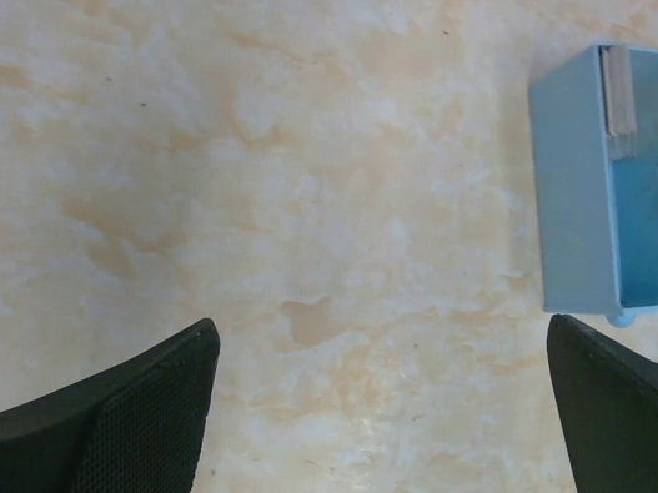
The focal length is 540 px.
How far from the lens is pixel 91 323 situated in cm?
28.7

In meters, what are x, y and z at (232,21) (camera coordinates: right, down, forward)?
(-0.055, -0.130, 0.322)

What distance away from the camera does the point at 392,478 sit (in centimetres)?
32.4

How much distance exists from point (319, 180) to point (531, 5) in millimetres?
217

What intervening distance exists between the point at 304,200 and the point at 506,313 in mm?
158

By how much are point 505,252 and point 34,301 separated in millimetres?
279

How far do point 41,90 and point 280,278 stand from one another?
155 millimetres

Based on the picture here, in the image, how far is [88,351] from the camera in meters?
0.285

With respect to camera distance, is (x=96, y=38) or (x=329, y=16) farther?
(x=329, y=16)

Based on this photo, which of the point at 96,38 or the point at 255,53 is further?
the point at 255,53

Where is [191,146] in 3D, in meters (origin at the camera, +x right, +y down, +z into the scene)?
(-0.075, -0.055, 0.309)

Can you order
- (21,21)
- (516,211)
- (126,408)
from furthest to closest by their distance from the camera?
(516,211), (21,21), (126,408)

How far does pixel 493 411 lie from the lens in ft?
1.142

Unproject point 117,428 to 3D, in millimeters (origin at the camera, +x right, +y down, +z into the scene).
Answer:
(-35, 31, 94)

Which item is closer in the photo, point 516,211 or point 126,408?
point 126,408

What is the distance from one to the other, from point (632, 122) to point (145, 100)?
0.906 feet

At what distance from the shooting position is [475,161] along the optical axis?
0.362 metres

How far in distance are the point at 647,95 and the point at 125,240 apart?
0.342 metres

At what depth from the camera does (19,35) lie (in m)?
0.291

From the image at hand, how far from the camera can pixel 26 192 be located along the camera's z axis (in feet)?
0.933

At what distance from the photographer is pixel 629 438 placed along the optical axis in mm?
93

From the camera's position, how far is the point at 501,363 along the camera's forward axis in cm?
35.3

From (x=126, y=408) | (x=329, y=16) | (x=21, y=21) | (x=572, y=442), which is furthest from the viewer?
(x=329, y=16)
